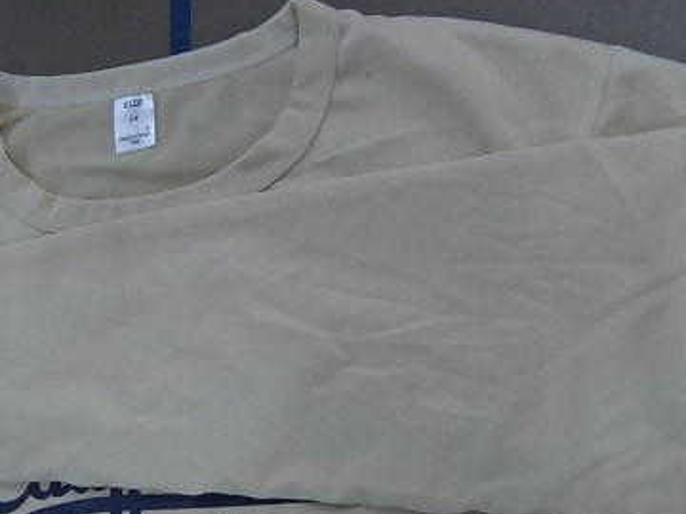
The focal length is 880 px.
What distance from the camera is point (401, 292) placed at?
356 millimetres

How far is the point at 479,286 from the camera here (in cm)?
35.0

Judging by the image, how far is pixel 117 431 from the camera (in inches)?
14.42

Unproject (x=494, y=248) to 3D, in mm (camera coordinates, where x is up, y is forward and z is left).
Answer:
(3, 351, -58)

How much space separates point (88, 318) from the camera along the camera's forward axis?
0.38 metres

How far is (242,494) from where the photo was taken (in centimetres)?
34.8

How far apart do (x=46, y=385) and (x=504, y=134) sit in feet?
0.73

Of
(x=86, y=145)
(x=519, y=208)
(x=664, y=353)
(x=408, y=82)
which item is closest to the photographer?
(x=664, y=353)

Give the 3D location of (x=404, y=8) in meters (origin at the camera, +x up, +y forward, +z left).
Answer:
(0.106, 0.388, -0.026)

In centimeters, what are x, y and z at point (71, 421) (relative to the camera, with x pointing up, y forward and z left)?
(-7.2, 37.2, 11.8)

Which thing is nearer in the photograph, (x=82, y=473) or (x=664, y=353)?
(x=664, y=353)

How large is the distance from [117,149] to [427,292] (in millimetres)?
159

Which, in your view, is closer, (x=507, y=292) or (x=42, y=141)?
(x=507, y=292)

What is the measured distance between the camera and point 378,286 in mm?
359

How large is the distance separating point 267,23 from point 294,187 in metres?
0.08

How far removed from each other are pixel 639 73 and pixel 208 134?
0.18m

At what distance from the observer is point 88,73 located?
414mm

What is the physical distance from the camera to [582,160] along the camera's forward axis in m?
0.35

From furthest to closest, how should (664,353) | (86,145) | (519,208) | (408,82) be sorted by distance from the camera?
(86,145)
(408,82)
(519,208)
(664,353)

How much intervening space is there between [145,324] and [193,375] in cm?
3.2

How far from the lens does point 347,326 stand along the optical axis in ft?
1.17

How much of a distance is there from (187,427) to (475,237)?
14.0cm

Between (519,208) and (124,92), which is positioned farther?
(124,92)
